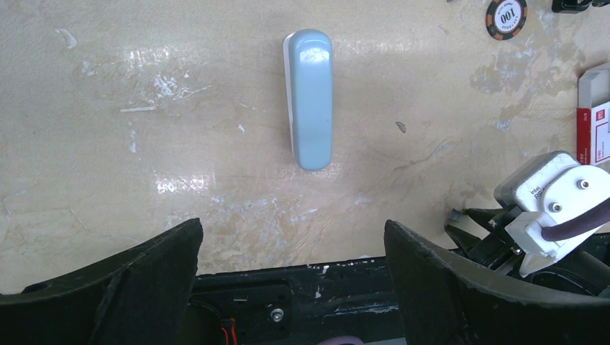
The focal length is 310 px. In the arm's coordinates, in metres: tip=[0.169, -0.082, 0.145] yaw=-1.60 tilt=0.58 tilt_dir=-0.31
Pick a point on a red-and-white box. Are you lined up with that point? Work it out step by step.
Red-and-white box: at (593, 82)
Spot straight below the gripper: (272, 160)
Error right in the picture ≈ 0.316 m
Error up in the picture ≈ 0.070 m
Picture right, in the arm's axes = (cos(yaw), sin(yaw)) = (cos(-1.60), sin(-1.60)) = (-0.029, -1.000)
Picture up, in the arm's axes = (-sin(yaw), cos(yaw)) = (1.000, -0.029)
Move = error right × picture right + error up × picture up = 0.316 × (-0.029, -1.000) + 0.070 × (1.000, -0.029) = (0.061, -0.318) m
Goal = tip + move = (0.169, -0.082) + (0.061, -0.318) = (0.230, -0.400) m
Distance to move = √(0.061² + (-0.318)²) = 0.324 m
Lined up (within 0.02 m)? 0.324 ≥ 0.02, so no
